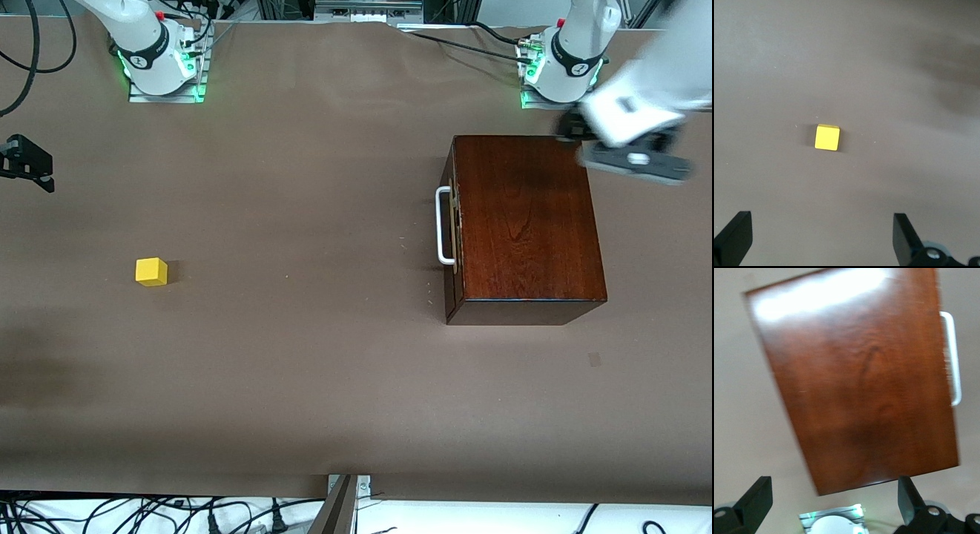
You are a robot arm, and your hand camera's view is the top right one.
the block located at (827, 138) distance from lens (metres) ... 0.529
